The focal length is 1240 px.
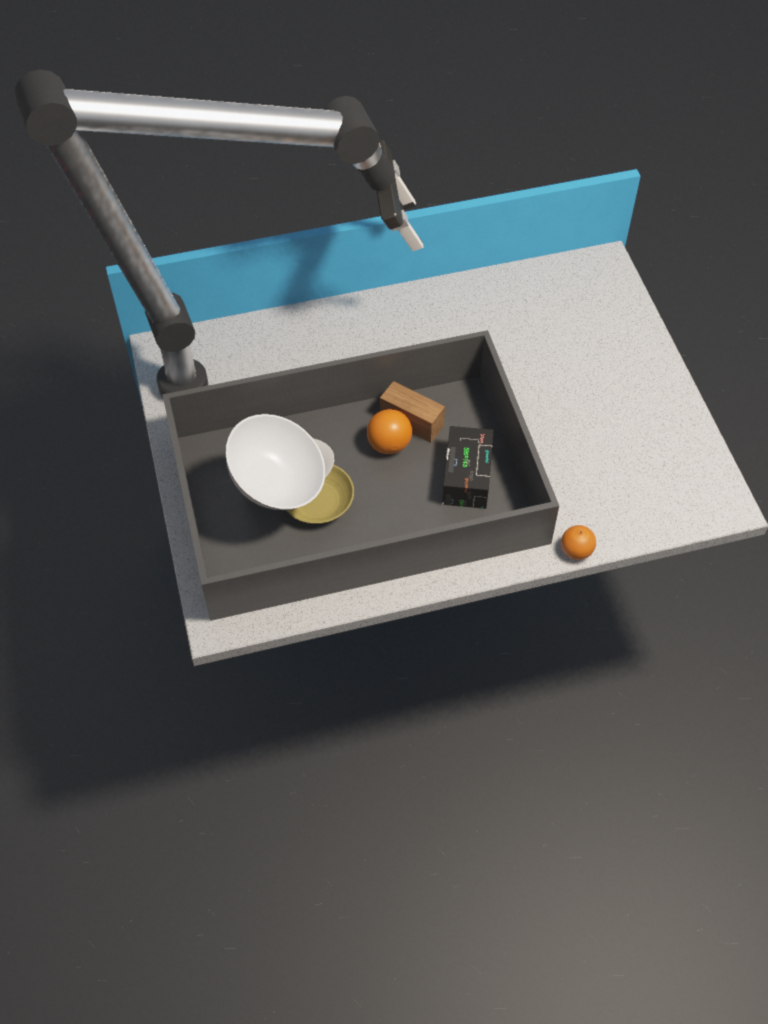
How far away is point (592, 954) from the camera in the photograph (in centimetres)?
245.1

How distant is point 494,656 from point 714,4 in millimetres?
2577

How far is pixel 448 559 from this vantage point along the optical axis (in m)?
2.108

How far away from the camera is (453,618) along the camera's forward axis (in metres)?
2.868

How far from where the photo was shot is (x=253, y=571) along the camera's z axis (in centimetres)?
198.6

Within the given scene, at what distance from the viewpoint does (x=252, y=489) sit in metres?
2.092

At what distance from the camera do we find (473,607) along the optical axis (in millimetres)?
2884

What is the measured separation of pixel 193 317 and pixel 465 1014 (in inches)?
57.00

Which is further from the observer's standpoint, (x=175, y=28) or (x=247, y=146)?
(x=175, y=28)

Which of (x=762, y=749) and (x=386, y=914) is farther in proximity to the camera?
(x=762, y=749)

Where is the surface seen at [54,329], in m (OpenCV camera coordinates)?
(-0.891, -0.494, 3.359)

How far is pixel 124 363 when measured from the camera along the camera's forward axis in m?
3.293

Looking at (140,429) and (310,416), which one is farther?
(140,429)

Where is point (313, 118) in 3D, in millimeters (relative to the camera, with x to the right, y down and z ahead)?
(-109, -606, 1913)

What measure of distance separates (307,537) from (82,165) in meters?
0.716

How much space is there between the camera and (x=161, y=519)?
3.019 meters

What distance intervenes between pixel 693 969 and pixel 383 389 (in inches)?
50.58
